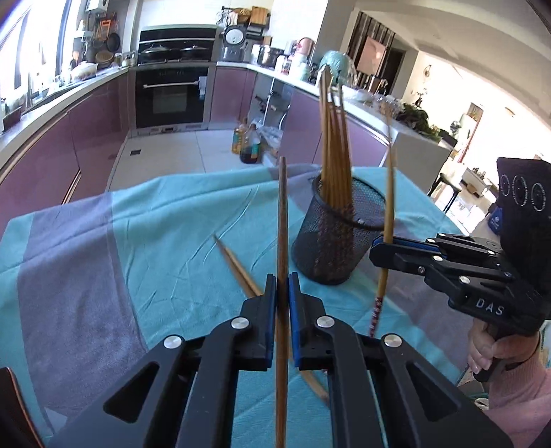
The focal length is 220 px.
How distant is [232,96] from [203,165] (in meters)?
0.97

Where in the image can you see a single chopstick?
[282,222]

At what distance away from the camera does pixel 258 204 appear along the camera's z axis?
0.30m

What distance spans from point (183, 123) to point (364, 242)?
2416mm

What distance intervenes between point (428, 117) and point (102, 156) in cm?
198.5

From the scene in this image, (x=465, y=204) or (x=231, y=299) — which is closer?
(x=231, y=299)

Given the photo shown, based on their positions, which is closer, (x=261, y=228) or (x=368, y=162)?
(x=261, y=228)

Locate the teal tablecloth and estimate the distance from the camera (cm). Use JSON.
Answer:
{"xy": [164, 222], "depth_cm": 23.5}

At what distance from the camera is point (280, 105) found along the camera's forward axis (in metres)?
1.55

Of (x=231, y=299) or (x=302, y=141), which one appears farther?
(x=302, y=141)

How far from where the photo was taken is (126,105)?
61.22 inches

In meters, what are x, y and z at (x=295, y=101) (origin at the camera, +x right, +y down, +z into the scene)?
(0.125, -0.786, 1.243)

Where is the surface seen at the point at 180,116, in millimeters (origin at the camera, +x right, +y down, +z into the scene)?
(-1022, -1144, 1971)

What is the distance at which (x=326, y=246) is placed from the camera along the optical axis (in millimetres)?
209

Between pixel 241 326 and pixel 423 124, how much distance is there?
1188mm

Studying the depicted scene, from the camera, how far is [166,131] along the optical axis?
6.595 feet

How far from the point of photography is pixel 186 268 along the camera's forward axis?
20.8cm

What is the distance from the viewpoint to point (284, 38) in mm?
1704

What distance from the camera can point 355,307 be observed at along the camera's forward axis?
0.21 m
